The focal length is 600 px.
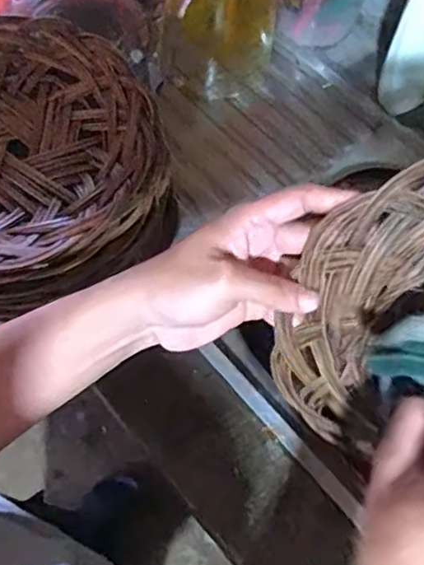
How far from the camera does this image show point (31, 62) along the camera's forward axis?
52.8 cm

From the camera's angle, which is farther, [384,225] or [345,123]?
[345,123]

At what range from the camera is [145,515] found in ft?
4.580

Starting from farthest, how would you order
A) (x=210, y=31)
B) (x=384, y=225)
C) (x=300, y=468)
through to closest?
(x=210, y=31) > (x=300, y=468) > (x=384, y=225)

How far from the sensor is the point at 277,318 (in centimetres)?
38.4

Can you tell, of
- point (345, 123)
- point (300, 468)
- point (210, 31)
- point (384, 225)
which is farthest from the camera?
point (345, 123)

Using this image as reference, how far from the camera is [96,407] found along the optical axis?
148.3 cm

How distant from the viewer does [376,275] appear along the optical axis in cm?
34.5

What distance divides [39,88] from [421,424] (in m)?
0.424

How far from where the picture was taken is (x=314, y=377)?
40.1cm

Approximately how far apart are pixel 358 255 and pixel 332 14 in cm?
55.9

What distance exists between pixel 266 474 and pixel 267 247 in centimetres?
29.4

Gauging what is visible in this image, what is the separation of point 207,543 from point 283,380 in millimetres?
1081

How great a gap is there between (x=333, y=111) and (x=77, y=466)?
3.382 ft

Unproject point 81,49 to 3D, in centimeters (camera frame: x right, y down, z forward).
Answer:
(-12.0, -21.4, 52.3)

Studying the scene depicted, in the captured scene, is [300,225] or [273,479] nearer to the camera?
[300,225]

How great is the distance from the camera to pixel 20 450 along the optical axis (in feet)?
4.860

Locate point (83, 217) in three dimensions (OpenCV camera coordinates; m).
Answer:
(-0.104, -0.055, 0.479)

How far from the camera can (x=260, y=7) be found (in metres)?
0.657

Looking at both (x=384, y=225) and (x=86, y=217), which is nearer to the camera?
(x=384, y=225)

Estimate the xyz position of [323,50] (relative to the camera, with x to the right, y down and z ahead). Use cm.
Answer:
(15.6, -32.5, 80.5)

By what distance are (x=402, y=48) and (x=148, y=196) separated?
379 mm

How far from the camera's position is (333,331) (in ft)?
1.215
